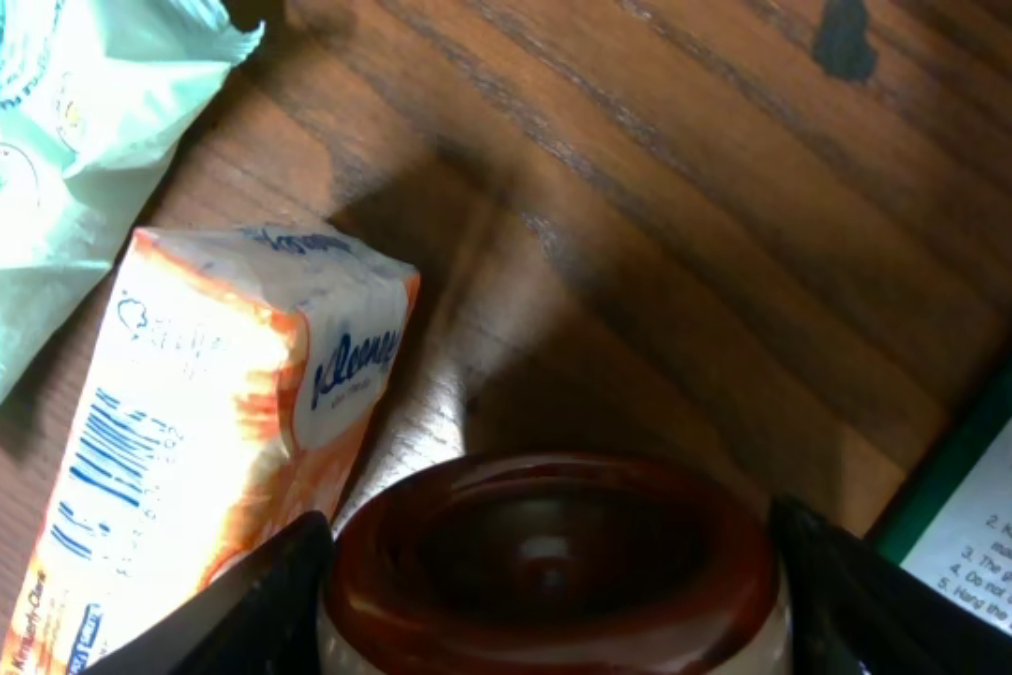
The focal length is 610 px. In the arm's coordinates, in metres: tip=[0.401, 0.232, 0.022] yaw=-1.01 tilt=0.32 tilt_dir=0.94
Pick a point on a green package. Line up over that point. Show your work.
Green package: pixel (64, 122)
Where the gripper would land: (535, 549)
Error right in the picture: about -0.079 m
Error up in the picture: about 0.068 m
Picture right, in the arm's axes = (cos(yaw), sin(yaw)) = (cos(-1.01), sin(-1.01)) = (0.532, -0.847)
Picture up, in the arm's axes = (-sin(yaw), cos(yaw)) = (0.847, 0.532)
Move = error right * picture right + error up * picture up = -0.079 * (0.532, -0.847) + 0.068 * (0.847, 0.532) = (0.016, 0.103) m
New position = tip + move = (0.401, 0.232) + (0.016, 0.103) = (0.417, 0.335) m
Distance to move = sqrt(0.016^2 + 0.103^2) = 0.104 m
Already lined up (within 0.02 m)? 0.104 >= 0.02, so no
